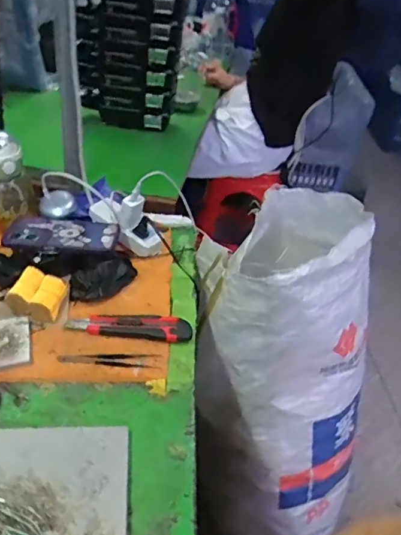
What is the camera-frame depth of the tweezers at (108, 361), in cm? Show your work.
Edges: (58, 361), (160, 361)
Physical size across the line of sight ≈ 12.7 cm
Apparent size = 160 - 58 = 102 px
Focal length ≈ 450 px
Depth = focal length * physical size / apparent size = 450 * 12.7 / 102 = 56.0 cm
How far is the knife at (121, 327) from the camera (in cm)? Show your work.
Edges: (66, 321), (192, 332)
Physical size across the line of sight ≈ 16.9 cm
Apparent size = sqrt((192 - 66)^2 + (332 - 321)^2) = 126 px
Depth = focal length * physical size / apparent size = 450 * 16.9 / 126 = 60.4 cm
